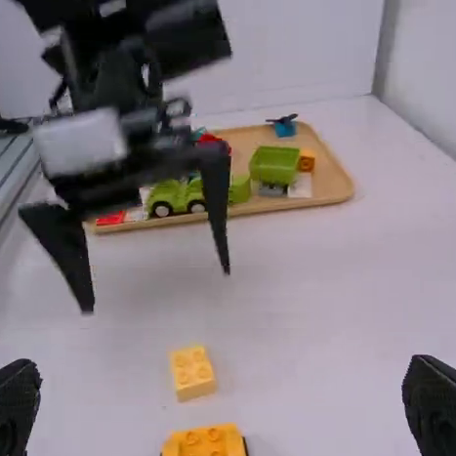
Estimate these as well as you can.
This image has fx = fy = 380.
Operator: Which way to the green car at (172, 197) from the tool tip, left or right?
Robot: left
Operator: left or right of the gripper, the pale yellow plastic block at (191, 366)?
Robot: left
Operator: How far to go forward till I'm level with the green car at (172, 197)?
Robot: ~41.0 cm
